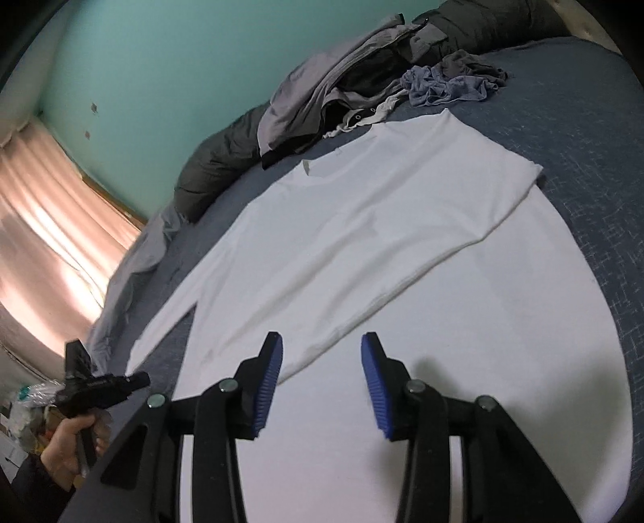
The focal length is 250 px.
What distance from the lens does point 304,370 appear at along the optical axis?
19.8cm

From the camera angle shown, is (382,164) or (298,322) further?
(382,164)

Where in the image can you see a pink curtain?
[48, 225]

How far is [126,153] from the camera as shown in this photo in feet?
3.850

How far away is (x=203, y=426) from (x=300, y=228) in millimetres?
299

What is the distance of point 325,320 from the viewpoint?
0.211 m

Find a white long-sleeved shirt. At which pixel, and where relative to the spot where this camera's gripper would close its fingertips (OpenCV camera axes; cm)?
[382, 225], offset (5.8, -8.6, 10.4)

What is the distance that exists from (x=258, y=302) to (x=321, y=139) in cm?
48.8

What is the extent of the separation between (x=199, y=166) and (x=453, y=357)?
105.0 cm

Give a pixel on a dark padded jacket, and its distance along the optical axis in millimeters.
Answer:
(217,173), 847 millimeters

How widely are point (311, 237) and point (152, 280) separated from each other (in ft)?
3.188

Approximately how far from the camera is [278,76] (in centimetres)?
83.4

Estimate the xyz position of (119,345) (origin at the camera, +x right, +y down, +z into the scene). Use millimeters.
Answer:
(-823, 281, 726)

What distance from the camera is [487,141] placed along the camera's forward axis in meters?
0.198

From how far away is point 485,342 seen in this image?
0.122m

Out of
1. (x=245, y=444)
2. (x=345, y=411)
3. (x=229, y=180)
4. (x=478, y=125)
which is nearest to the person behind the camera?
(x=345, y=411)

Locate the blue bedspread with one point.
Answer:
(584, 121)

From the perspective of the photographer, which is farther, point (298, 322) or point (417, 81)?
point (417, 81)

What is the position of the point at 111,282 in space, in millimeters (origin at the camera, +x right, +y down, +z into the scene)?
(-1368, 38, 1173)

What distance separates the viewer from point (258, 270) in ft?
1.100

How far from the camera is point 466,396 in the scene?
112 mm
